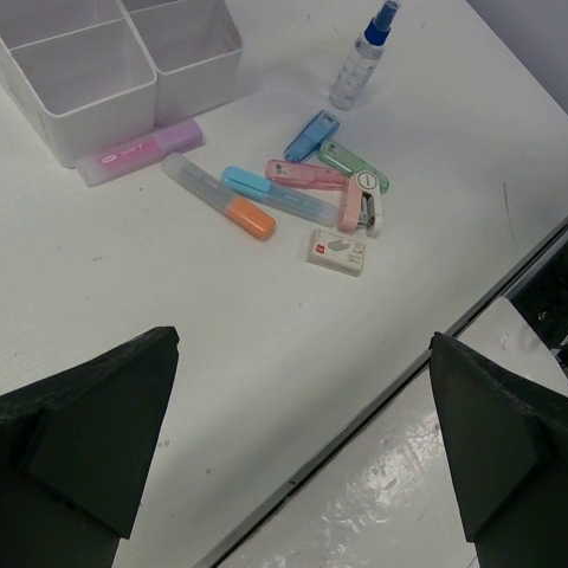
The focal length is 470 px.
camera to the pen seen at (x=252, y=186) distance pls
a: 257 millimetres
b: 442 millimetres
b
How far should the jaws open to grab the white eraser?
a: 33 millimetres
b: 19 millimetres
a
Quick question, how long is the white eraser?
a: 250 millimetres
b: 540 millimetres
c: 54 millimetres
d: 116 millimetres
c
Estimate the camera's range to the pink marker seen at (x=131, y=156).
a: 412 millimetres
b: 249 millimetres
a
